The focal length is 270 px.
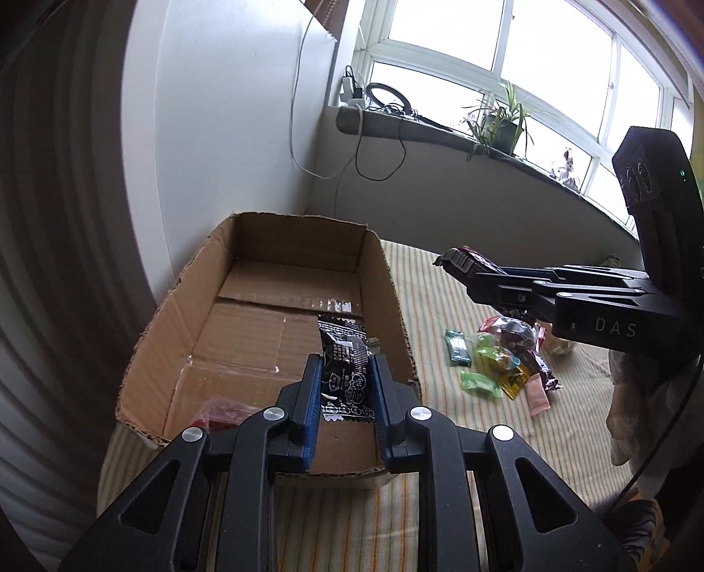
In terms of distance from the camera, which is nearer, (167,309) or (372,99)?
(167,309)

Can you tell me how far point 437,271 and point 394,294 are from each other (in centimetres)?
18.4

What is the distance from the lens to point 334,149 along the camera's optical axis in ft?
2.168

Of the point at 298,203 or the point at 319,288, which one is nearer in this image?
the point at 319,288

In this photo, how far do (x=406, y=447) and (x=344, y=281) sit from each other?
0.247 m

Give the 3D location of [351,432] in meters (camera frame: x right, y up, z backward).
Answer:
(0.004, -0.098, -0.171)

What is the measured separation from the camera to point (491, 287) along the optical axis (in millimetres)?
129

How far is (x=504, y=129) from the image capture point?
563mm

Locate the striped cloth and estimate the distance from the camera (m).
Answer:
(506, 416), 0.199 m

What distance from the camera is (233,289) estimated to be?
262mm

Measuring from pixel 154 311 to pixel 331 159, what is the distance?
631mm

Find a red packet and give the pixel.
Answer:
(220, 414)

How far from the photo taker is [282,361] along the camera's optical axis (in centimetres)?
21.1

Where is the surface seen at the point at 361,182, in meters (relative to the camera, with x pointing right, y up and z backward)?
(0.041, 0.303, -0.706)

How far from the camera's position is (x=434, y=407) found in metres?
0.200

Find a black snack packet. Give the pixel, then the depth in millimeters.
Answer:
[346,370], 111 millimeters

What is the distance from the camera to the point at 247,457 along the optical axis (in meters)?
0.057

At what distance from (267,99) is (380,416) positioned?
1.296ft

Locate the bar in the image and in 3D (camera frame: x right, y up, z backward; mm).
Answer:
(462,260), at (67, 19, -145)

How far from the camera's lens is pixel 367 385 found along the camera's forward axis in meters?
0.110

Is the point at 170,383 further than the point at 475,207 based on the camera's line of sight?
No

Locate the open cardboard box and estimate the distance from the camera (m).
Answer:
[387,282], 0.228 m
